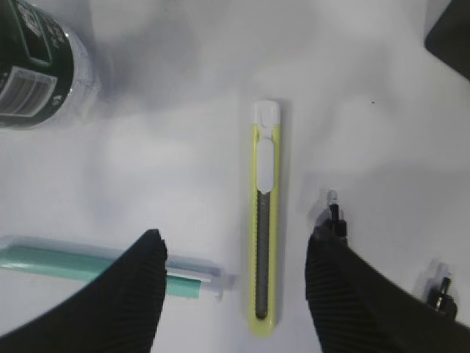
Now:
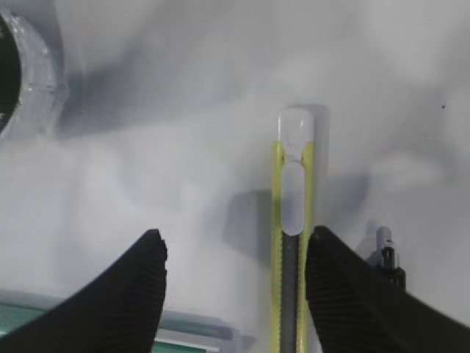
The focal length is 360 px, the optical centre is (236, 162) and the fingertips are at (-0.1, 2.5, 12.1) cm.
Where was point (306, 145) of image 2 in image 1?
[275, 126]
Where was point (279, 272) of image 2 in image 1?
[255, 222]
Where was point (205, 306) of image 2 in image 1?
[201, 250]
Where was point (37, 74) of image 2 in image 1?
[80, 71]
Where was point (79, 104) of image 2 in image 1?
[108, 94]
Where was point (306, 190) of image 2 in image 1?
[275, 160]
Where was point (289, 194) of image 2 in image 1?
[263, 162]
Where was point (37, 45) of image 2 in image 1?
[81, 49]
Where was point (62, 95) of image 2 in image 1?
[96, 87]
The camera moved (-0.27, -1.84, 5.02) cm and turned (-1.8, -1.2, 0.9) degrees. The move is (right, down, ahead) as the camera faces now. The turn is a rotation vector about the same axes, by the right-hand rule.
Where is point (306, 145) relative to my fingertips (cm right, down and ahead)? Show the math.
In image 1: (275, 126)
Lens distortion: small
Without the rotation = (275, 126) rotated by (1.8, 1.2, -0.9) degrees = (282, 114)
Disparity in y = 114 - 145 = -31 px
Pixels from centre = 114 - 162 = -48 px
Depth = (focal length * move down - pixels from centre * move ahead) / disparity = (360 * (-1.84) - (-48) * 5.02) / (-31) = (-662.4 - (-240.96)) / (-31) = -421.44 / (-31) = 13.6 cm
Right of the camera = (x - centre x) * depth / focal length = (306 - 236) * 13.6 / 360 = 2.6 cm
Down from the camera = (y - centre y) * depth / focal length = (145 - 162) * 13.6 / 360 = -0.6 cm
From the fingertips = (right, down, depth) - fingertips = (2.6, -0.6, 13.6) - (-0.1, 2.5, 12.1) = (2.7, -3.1, 1.5) cm
Between the fingers? no
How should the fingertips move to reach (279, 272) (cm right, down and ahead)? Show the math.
In image 1: (255, 222)
Lens distortion: small
Without the rotation = (255, 222) rotated by (1.8, 1.2, -0.9) degrees = (263, 210)
Disparity in y = 210 - 272 = -62 px
Pixels from centre = 210 - 162 = 48 px
Depth = (focal length * move down - pixels from centre * move ahead) / disparity = (360 * (-1.84) - 48 * 5.02) / (-62) = (-662.4 - 240.96) / (-62) = -903.36 / (-62) = 14.6 cm
Right of the camera = (x - centre x) * depth / focal length = (279 - 236) * 14.6 / 360 = 1.7 cm
Down from the camera = (y - centre y) * depth / focal length = (272 - 162) * 14.6 / 360 = 4.5 cm
From the fingertips = (right, down, depth) - fingertips = (1.7, 4.5, 14.6) - (-0.1, 2.5, 12.1) = (1.8, 2.0, 2.5) cm
Between the fingers? no
